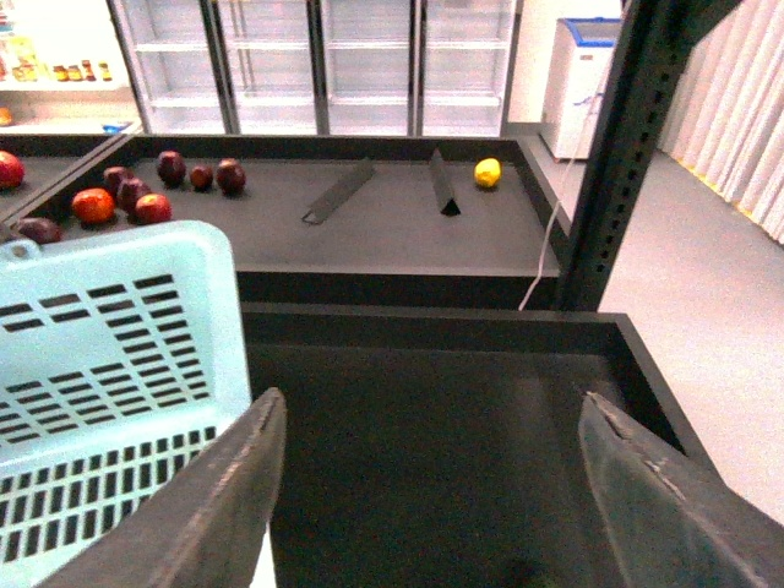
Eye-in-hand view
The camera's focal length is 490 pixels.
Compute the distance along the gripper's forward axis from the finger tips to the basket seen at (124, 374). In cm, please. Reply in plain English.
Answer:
The approach-axis offset between the TCP and the basket is 22.2 cm.
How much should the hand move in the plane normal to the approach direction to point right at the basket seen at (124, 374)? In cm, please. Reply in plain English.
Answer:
The alignment correction needed for the basket seen at (124, 374) in the tool frame is 21.8 cm to the left and 17.0 cm down.
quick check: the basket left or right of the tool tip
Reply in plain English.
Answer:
The basket is positioned to the gripper's left.
